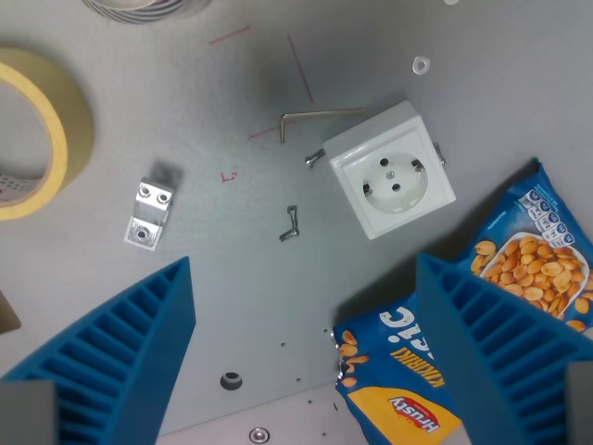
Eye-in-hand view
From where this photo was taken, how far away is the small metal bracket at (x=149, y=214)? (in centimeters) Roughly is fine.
38
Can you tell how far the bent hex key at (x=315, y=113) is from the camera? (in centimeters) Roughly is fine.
38
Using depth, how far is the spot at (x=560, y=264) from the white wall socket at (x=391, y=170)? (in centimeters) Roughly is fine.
15
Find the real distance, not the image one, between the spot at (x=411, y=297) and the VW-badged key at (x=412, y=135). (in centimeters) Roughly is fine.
not in frame
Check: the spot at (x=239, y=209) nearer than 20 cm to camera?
no
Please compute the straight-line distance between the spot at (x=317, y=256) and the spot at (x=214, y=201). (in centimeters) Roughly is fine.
9
